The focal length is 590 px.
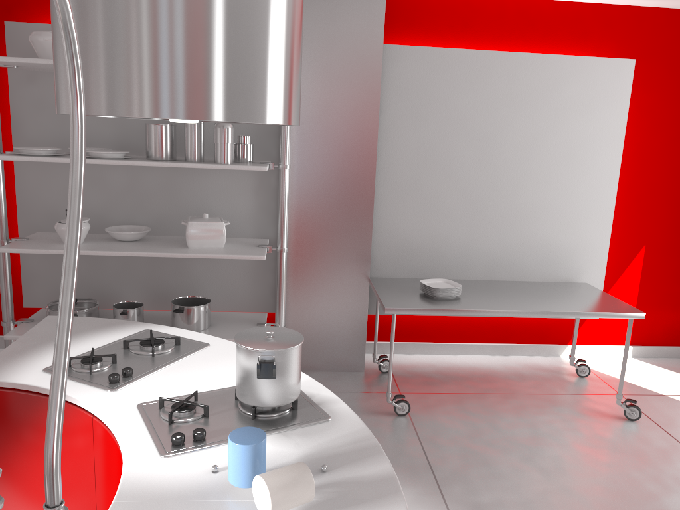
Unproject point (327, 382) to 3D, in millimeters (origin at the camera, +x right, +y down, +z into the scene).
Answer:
(-86, 853, 3928)

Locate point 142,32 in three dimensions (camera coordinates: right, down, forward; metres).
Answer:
(-0.43, -0.49, 1.29)

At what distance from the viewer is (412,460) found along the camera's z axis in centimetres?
304

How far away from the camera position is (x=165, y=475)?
1.30 m

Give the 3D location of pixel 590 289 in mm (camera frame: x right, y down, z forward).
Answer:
(1677, 234, 3949)

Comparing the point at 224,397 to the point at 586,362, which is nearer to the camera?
the point at 224,397

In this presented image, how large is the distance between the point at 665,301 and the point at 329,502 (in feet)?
13.9

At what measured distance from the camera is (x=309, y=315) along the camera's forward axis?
401 cm

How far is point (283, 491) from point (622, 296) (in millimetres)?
4146

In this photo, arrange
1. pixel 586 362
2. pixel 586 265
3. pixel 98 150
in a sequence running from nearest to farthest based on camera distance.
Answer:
pixel 98 150
pixel 586 265
pixel 586 362

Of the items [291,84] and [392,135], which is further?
[392,135]

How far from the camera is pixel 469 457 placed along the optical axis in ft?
10.1

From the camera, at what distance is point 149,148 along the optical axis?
3350 millimetres

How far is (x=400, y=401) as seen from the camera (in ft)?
11.4

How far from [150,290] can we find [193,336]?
1945mm

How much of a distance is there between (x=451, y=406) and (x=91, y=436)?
2.52 m

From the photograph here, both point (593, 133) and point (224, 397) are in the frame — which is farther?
point (593, 133)

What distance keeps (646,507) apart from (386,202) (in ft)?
7.39

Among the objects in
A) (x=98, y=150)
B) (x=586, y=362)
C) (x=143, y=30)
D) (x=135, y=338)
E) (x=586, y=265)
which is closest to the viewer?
(x=143, y=30)

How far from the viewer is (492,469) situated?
299 cm

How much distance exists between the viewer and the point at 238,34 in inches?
53.2

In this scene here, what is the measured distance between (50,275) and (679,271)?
15.1 feet

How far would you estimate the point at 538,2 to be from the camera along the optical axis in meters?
4.07
